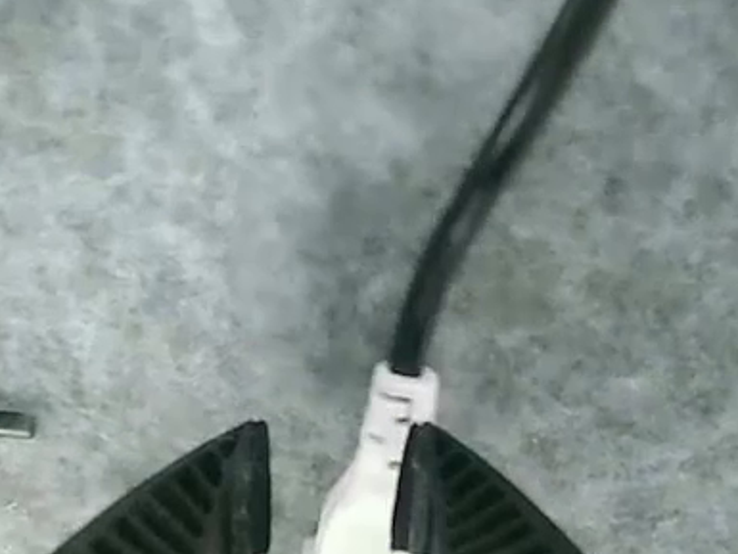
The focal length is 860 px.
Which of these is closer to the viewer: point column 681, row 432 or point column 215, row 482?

Point column 215, row 482.

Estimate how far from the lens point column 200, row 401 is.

135 millimeters.

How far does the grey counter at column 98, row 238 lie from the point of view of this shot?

126 millimeters.

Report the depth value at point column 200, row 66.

119 millimeters.

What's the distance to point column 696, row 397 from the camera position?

138 millimeters.

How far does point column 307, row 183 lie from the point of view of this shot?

125 millimeters.

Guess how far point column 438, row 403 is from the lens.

137 millimeters.

